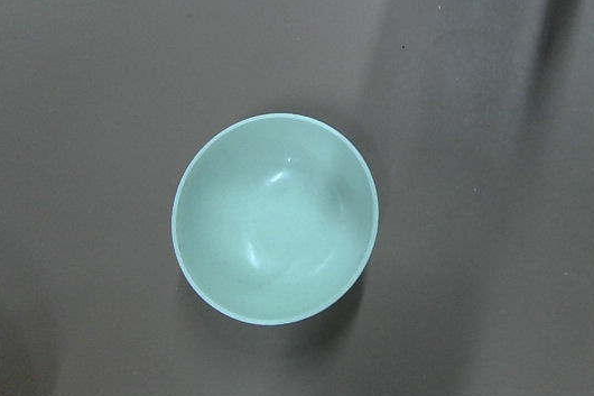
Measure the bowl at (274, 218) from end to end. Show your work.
Real size ≈ 13.3 cm
Endpoints: (275, 113), (275, 323)
Size in the image = 323 − 113 = 210 px
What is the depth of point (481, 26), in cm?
40.1
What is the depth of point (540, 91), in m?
0.382
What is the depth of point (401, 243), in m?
0.368
